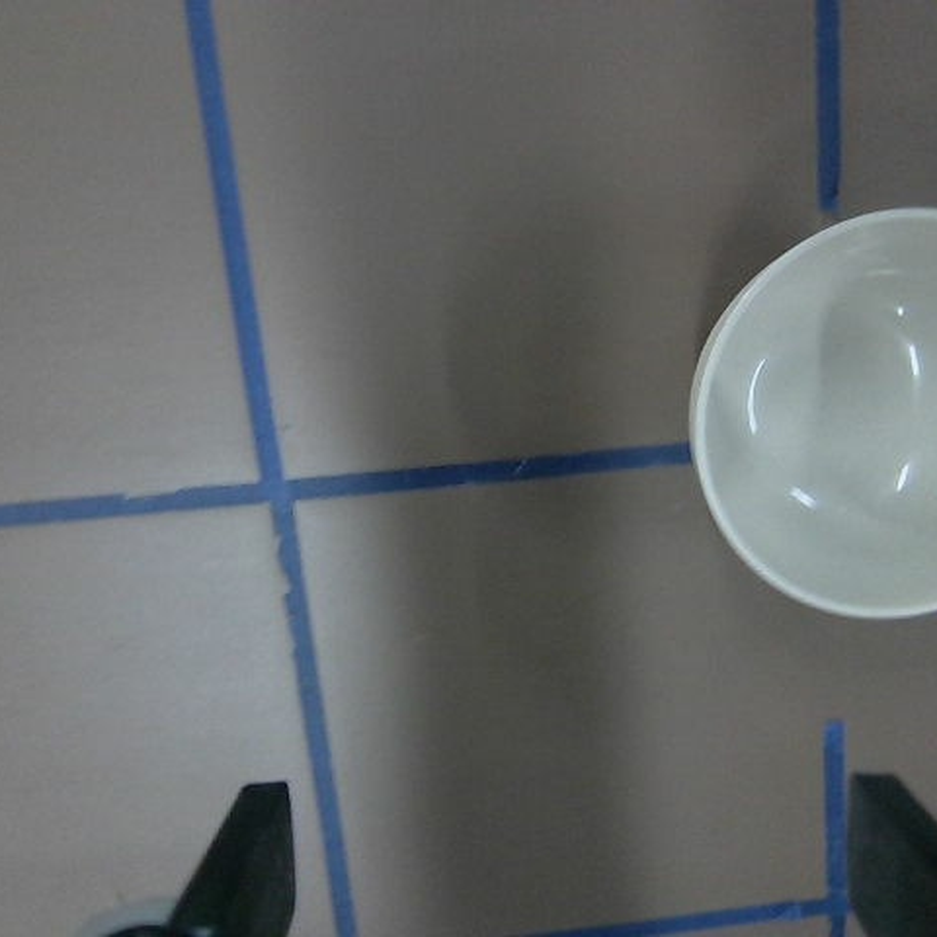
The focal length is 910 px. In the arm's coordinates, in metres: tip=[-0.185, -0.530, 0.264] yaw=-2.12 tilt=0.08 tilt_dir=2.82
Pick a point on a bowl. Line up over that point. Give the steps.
Bowl: pixel (898, 391)
Spot straight below the gripper: (514, 500)
Offset right in the image ≈ 0.163 m
Offset up in the image ≈ 0.042 m
Image right, in the arm's axes = (cos(yaw), sin(yaw)) = (cos(-2.12), sin(-2.12)) = (-0.522, -0.853)
Image up, in the arm's axes = (-sin(yaw), cos(yaw)) = (0.853, -0.522)
Move = offset right * image right + offset up * image up = 0.163 * (-0.522, -0.853) + 0.042 * (0.853, -0.522) = (-0.049, -0.161) m
Goal = tip + move = (-0.185, -0.530) + (-0.049, -0.161) = (-0.234, -0.691) m
Length of the move = sqrt((-0.049)^2 + (-0.161)^2) = 0.168 m
Lined up before the move (within 0.02 m)? 0.168 >= 0.02, so no
